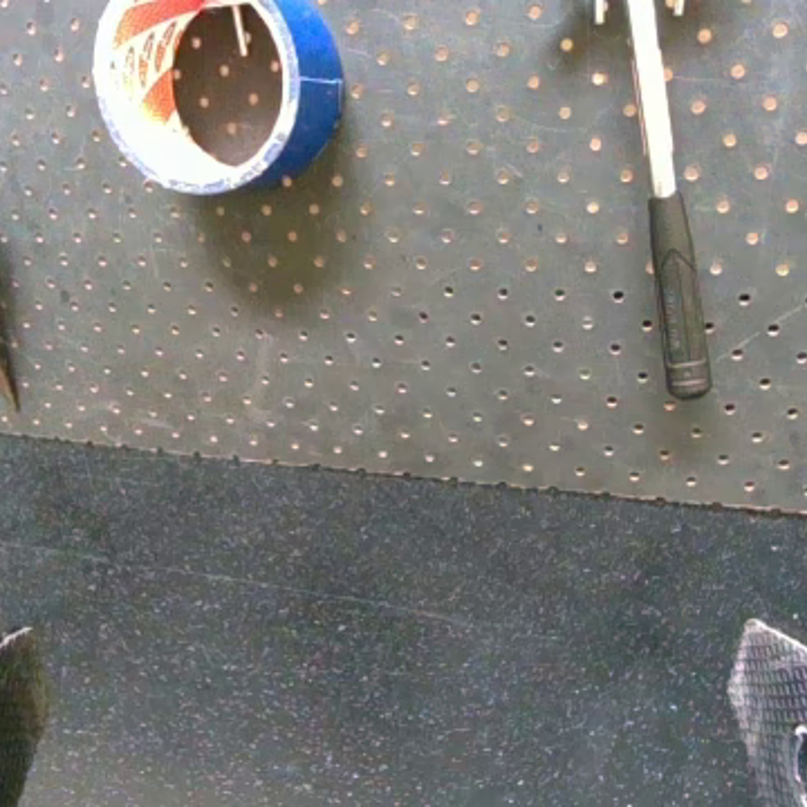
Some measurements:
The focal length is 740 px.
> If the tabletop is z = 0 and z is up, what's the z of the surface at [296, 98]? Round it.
Approx. 20 centimetres
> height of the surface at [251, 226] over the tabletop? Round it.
Approx. 13 centimetres
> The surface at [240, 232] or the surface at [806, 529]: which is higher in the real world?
The surface at [240, 232]
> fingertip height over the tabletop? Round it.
Approx. 16 centimetres
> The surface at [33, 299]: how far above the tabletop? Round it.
Approx. 9 centimetres
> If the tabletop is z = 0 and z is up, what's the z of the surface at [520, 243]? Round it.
Approx. 13 centimetres
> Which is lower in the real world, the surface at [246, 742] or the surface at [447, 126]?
The surface at [246, 742]
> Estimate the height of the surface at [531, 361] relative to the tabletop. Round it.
Approx. 7 centimetres
